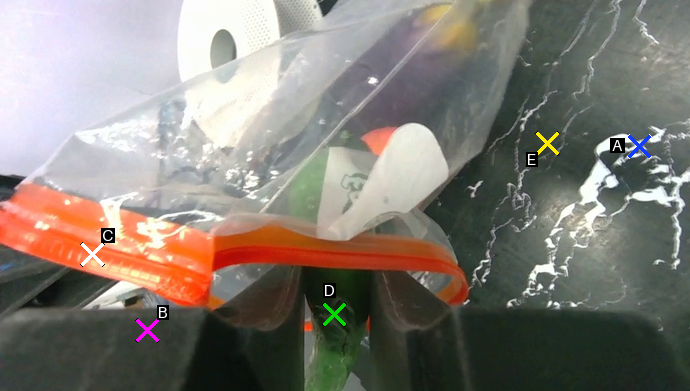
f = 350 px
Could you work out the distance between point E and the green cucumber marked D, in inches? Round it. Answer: 9 in
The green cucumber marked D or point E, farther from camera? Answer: point E
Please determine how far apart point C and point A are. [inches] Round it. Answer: 11 in
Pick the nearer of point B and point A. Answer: point B
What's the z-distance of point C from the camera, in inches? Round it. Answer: 3 in
